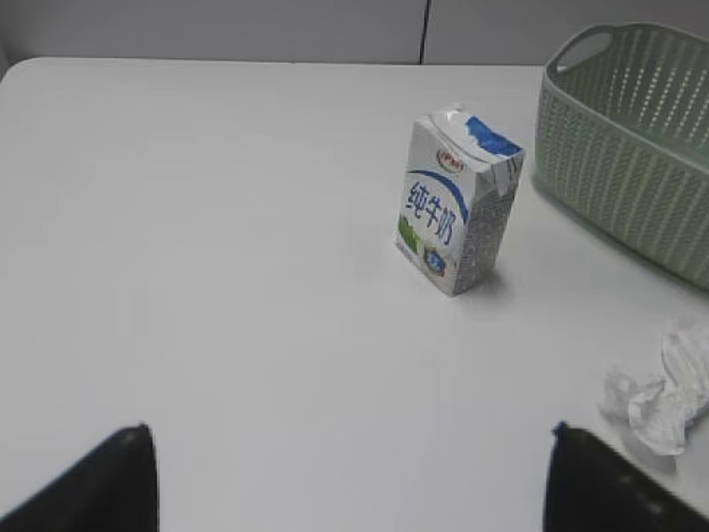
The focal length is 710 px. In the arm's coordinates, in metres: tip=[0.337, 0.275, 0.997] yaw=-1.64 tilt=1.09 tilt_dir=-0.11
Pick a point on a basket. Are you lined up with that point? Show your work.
Basket: at (661, 180)
Spot straight below the gripper: below the picture
Error right in the picture ≈ 0.219 m
Error up in the picture ≈ 0.312 m
Picture right, in the arm's axes = (cos(yaw), sin(yaw)) = (cos(-1.64), sin(-1.64)) = (-0.069, -0.998)
Picture up, in the arm's axes = (-sin(yaw), cos(yaw)) = (0.998, -0.069)
Move = error right × picture right + error up × picture up = 0.219 × (-0.069, -0.998) + 0.312 × (0.998, -0.069) = (0.296, -0.240) m
Goal = tip + move = (0.337, 0.275) + (0.296, -0.240) = (0.633, 0.035) m
Distance to move = √(0.296² + (-0.240)²) = 0.381 m
Lined up (within 0.02 m)? 0.381 ≥ 0.02, so no
